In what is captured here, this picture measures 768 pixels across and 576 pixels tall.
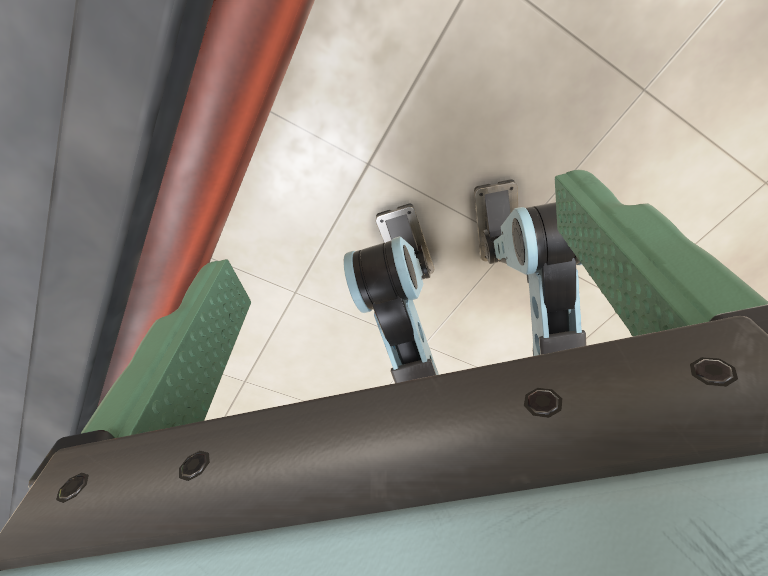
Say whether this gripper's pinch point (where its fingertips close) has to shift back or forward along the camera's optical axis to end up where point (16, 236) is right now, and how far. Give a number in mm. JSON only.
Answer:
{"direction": "forward", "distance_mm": 19}

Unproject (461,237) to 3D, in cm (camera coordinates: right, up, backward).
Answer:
(18.7, 12.2, -107.0)

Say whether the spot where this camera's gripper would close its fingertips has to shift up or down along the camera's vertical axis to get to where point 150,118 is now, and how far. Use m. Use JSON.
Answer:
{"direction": "up", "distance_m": 0.038}

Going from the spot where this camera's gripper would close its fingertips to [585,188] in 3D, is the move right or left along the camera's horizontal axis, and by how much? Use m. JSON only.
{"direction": "right", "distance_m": 0.055}

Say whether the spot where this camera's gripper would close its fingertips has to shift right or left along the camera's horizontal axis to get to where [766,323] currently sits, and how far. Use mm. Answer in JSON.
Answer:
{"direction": "right", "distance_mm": 60}

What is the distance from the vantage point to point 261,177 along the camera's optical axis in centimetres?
96.9

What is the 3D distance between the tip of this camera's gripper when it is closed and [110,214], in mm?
100

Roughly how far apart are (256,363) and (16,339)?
115.8 centimetres

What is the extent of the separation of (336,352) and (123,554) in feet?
4.129

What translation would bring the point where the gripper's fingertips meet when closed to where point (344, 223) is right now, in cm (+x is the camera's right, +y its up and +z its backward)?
(-9.5, 13.6, -88.9)

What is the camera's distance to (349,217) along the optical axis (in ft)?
3.386

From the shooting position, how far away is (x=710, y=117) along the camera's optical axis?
0.907 meters

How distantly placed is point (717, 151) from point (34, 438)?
1209 millimetres

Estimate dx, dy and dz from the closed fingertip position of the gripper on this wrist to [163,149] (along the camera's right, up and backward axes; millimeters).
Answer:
(-82, 35, -10)

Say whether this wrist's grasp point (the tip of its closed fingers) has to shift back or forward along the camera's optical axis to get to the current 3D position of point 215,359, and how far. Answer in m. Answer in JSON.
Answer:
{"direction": "back", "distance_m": 0.019}

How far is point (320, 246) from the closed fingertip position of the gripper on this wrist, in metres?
0.944

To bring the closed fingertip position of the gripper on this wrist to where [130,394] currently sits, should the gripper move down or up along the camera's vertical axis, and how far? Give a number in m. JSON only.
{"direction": "down", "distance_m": 0.040}

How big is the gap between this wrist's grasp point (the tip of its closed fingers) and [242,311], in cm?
5.7

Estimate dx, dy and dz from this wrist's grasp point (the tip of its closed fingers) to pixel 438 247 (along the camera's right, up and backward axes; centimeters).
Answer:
(13.2, 8.4, -93.4)

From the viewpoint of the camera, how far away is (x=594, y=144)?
0.937 metres
